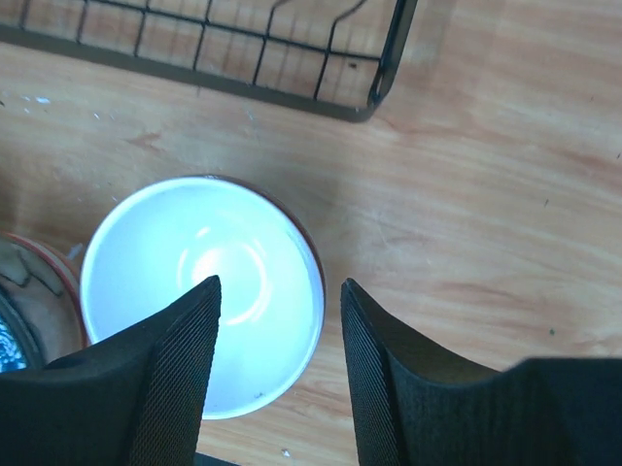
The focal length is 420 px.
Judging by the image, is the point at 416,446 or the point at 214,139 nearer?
the point at 416,446

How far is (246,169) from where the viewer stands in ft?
0.867

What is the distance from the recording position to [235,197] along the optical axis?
19.6cm

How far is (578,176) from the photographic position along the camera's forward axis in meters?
0.254

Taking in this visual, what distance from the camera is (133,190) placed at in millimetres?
270

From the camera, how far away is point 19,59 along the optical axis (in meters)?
0.262

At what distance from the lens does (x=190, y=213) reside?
8.18 inches

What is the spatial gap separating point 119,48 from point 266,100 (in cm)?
10.1

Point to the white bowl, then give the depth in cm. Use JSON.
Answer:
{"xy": [180, 262], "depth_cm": 22.6}

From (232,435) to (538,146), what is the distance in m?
0.274

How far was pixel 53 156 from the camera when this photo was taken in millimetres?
270

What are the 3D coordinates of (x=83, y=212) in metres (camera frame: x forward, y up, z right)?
(0.274, 0.014, -0.153)

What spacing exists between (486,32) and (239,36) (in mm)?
147

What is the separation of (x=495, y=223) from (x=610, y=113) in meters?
0.091

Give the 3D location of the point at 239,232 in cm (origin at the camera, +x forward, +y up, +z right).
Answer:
(22.3, 0.0, -3.8)

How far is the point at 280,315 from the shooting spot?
218mm

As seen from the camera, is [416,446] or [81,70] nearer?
[416,446]

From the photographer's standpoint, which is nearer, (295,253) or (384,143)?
(295,253)
